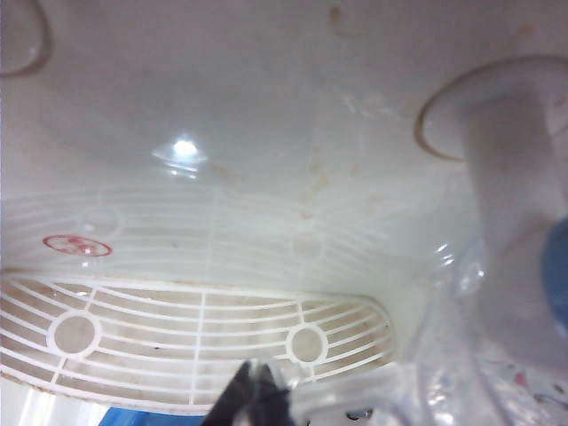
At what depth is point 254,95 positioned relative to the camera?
8.2cm

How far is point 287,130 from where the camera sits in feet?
0.304

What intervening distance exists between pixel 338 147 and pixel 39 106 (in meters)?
0.067

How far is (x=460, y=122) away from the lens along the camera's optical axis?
0.087 meters

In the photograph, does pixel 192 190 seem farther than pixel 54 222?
No

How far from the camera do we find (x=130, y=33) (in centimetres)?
6.9

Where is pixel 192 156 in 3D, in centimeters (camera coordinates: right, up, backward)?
(-2.6, 1.5, -10.4)

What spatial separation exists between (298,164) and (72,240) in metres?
0.114

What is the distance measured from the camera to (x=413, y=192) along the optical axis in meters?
0.118

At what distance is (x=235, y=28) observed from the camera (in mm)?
68

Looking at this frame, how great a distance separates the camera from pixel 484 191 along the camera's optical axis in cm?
8.1

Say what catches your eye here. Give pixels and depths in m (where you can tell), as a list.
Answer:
- mug (480, 355)
- white drip grille (177, 328): 0.219 m
- outlet (524, 221)

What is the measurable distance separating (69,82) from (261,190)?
57 millimetres

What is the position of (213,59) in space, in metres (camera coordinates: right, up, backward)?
(-0.014, 0.028, -0.074)

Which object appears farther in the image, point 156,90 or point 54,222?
point 54,222

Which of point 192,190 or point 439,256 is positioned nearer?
point 192,190

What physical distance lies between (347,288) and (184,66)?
17.7 cm

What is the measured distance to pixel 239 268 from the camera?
0.198 m
